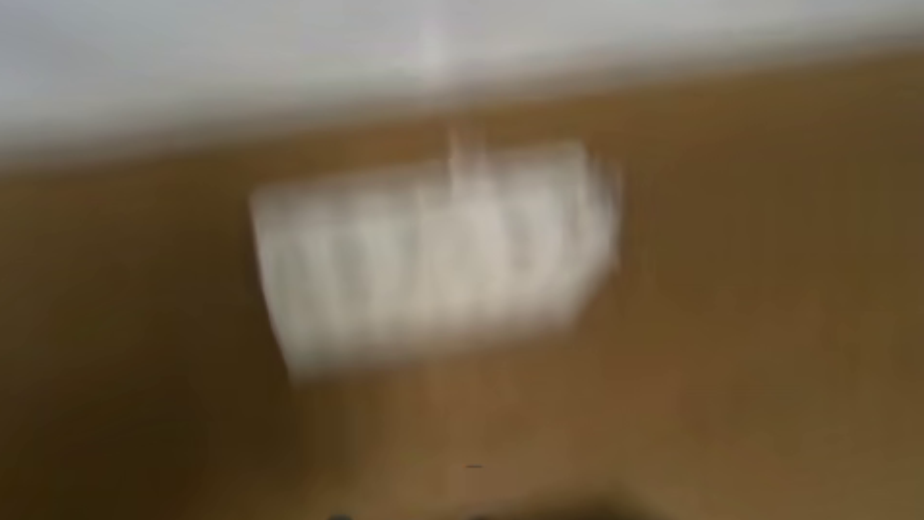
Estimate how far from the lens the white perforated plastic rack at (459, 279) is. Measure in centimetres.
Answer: Around 41.8 cm.
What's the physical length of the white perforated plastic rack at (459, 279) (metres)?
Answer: Around 0.250 m.
